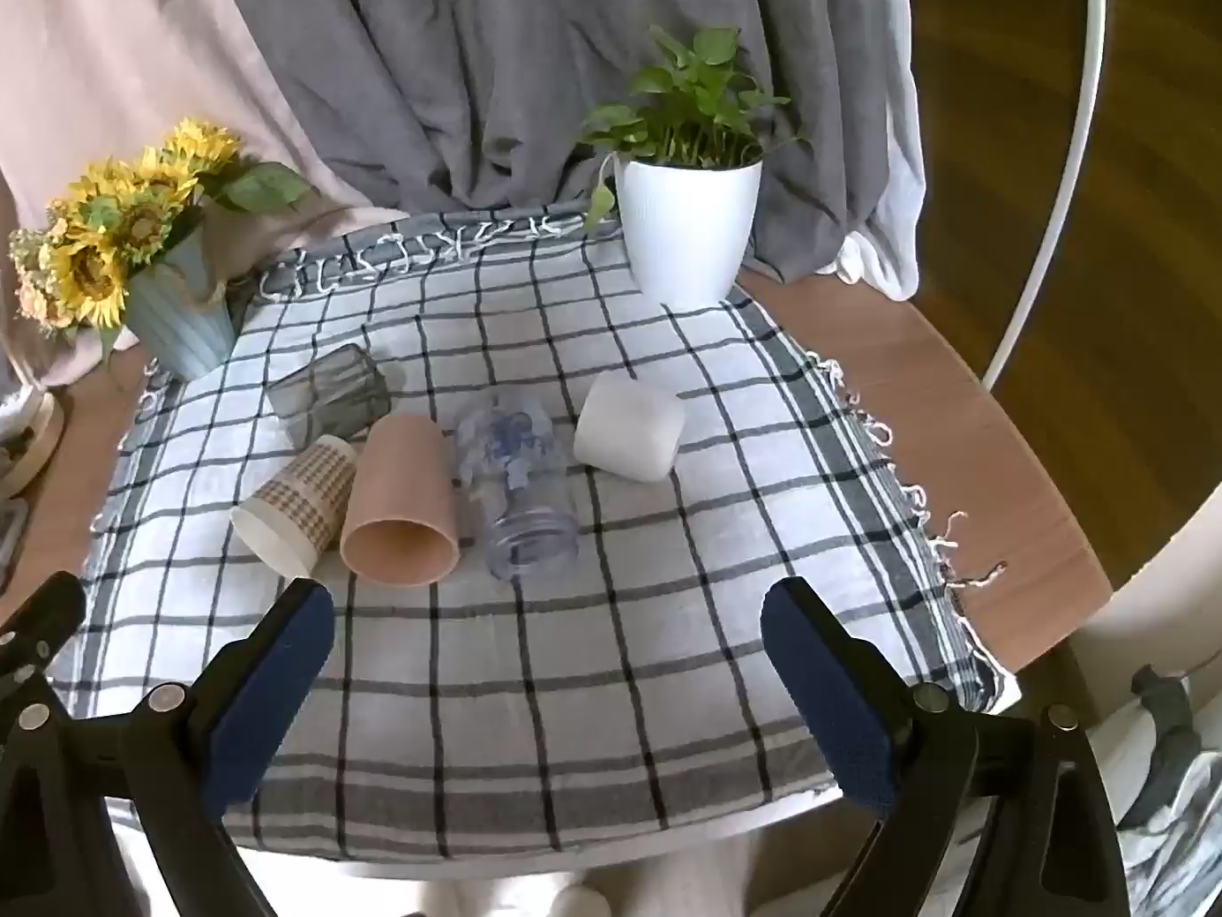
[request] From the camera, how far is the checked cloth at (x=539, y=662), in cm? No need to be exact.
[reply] Around 30 cm
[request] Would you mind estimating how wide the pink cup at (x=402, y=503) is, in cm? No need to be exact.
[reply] Around 7 cm
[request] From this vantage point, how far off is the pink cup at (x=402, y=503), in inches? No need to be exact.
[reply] Around 12 in
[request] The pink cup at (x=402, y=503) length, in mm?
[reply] Around 120 mm
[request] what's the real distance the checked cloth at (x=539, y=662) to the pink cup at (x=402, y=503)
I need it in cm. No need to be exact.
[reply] Around 12 cm
